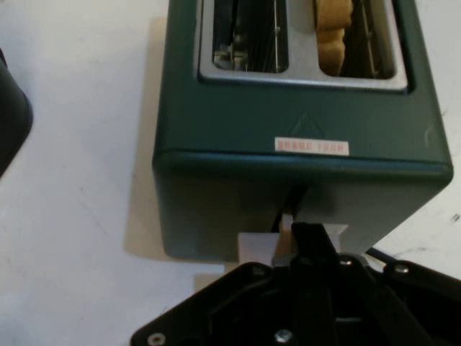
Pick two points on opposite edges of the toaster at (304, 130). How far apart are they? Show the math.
Physical size ≈ 12.1 cm
Endpoints: (156, 130), (443, 130)
Apparent size = 443 − 156 = 287 px
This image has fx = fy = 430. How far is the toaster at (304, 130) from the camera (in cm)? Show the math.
Distance = focal length × physical size / apparent size = 430 × 12.1 / 287 = 18.1 cm
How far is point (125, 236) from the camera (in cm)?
31.6
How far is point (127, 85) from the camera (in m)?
0.374
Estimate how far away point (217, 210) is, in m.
0.210
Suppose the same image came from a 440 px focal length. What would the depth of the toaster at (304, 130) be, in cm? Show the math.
Distance = focal length × physical size / apparent size = 440 × 12.1 / 287 = 18.6 cm
